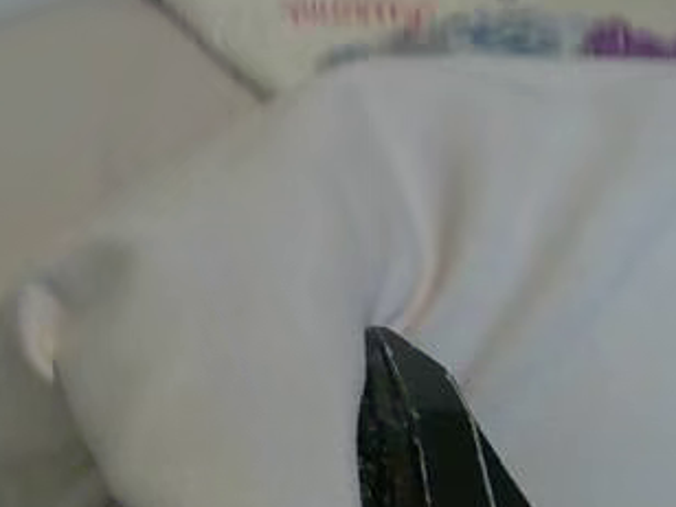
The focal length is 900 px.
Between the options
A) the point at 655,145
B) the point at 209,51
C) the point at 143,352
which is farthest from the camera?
the point at 209,51

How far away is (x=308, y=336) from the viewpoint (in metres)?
0.088

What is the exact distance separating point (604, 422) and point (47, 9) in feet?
2.859

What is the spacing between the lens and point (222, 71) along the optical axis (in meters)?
0.832

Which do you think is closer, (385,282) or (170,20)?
(385,282)

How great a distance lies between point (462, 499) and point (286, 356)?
20 mm

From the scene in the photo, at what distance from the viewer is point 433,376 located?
89mm

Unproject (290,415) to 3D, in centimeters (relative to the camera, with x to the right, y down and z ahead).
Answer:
(-0.4, 1.4, 7.8)

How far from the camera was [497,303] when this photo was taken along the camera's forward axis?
5.01 inches

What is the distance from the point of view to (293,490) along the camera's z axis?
0.235ft

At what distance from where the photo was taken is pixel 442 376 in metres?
0.089

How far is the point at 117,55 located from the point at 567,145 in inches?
29.67

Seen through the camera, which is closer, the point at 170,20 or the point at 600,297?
the point at 600,297

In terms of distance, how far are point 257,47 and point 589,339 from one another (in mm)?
731

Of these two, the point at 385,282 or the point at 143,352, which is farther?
the point at 385,282

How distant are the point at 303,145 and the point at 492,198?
2.8 centimetres

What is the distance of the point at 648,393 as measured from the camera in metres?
0.126

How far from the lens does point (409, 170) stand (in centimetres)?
12.7

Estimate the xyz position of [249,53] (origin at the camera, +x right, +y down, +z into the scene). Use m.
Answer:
(-0.083, -0.186, 0.823)

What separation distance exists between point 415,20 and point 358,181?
76.8cm

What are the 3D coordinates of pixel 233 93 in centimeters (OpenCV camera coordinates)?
(-9.5, -14.6, 80.9)

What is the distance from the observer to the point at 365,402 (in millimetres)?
85

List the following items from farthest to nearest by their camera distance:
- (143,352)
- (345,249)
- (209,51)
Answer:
(209,51)
(345,249)
(143,352)
